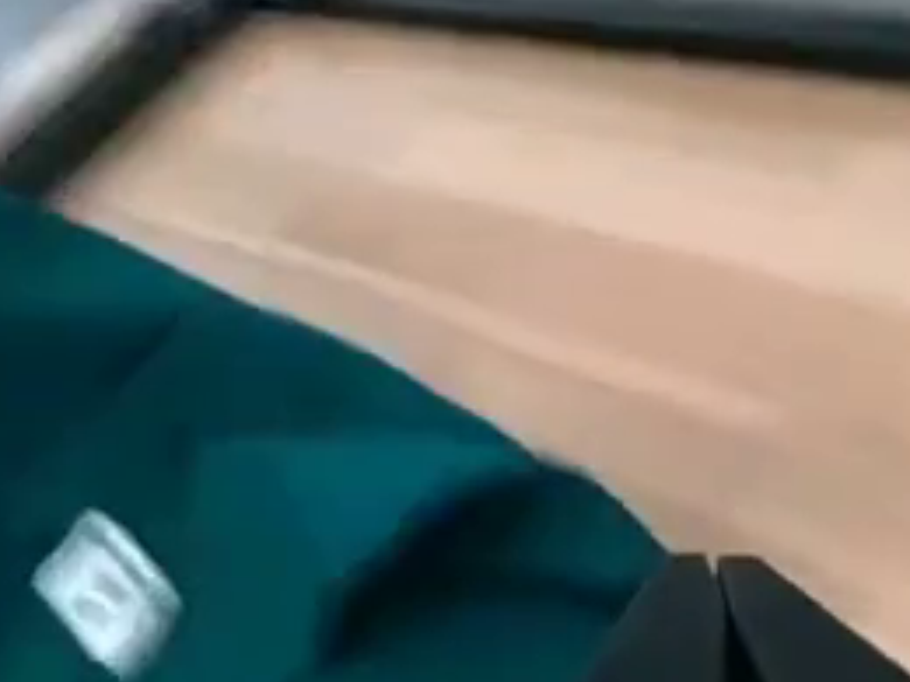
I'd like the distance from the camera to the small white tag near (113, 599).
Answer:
0.39 metres
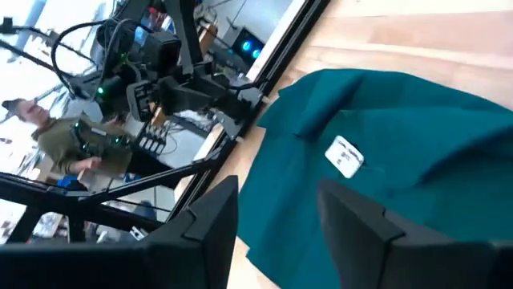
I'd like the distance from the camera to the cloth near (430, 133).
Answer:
0.24 metres
